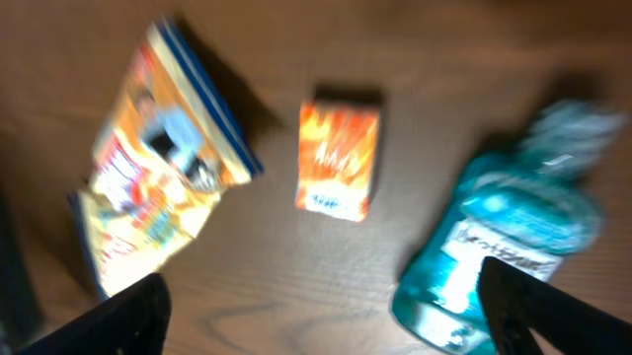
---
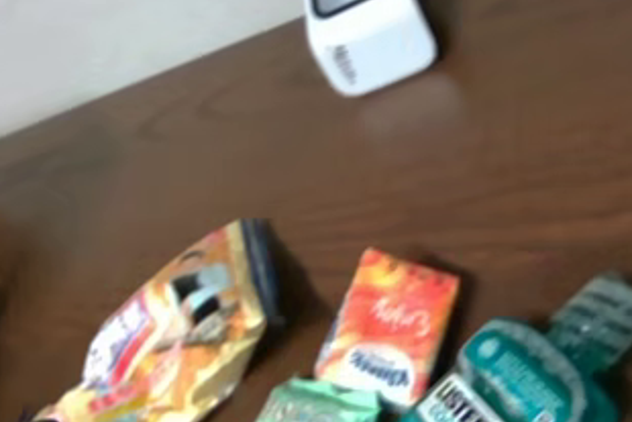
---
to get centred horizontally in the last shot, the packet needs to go right.
